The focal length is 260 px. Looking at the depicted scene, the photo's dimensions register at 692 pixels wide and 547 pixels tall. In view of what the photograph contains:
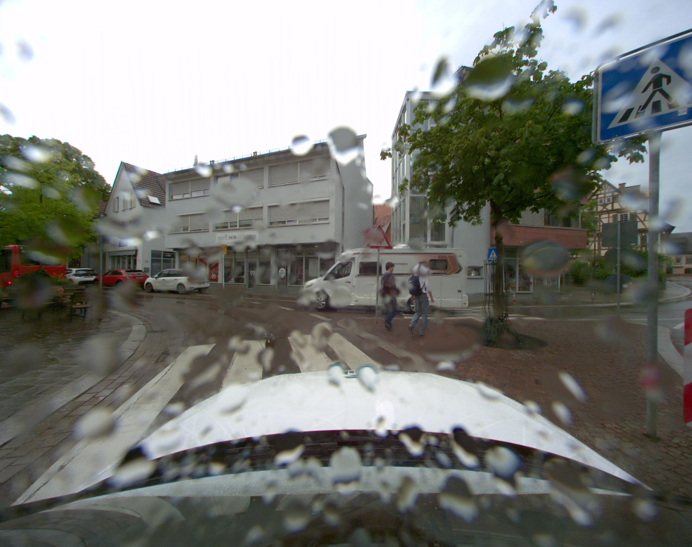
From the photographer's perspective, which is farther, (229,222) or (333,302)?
(229,222)

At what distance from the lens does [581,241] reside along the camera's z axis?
16.8 meters

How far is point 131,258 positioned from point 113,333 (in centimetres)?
2898

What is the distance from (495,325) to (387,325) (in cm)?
269

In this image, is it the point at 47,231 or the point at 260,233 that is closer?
the point at 47,231

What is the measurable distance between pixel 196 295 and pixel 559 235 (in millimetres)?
23333

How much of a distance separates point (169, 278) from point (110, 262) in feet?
51.8

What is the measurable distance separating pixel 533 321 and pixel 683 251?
352ft

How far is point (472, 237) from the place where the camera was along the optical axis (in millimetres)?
15227

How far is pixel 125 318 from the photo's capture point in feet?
27.7

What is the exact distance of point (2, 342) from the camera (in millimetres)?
5333

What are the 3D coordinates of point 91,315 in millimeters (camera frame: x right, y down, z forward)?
(-8728, 1447, 8719)

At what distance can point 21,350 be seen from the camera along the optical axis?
15.6 ft

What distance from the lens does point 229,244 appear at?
1875 centimetres

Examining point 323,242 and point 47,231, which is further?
point 323,242

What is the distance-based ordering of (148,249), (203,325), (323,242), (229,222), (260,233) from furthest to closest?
(148,249) → (229,222) → (260,233) → (323,242) → (203,325)

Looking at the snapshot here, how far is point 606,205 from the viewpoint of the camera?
32856 mm

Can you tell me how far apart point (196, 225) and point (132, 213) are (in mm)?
9570

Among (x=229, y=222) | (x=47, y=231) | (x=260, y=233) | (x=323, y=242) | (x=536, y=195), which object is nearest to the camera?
(x=536, y=195)

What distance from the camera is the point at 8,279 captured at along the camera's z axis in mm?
16454

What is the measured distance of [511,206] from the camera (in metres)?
6.31

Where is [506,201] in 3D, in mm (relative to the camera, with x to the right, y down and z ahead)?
(3805, -1701, 6330)

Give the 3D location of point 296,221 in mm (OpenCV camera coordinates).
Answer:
(-3592, -3261, 17048)
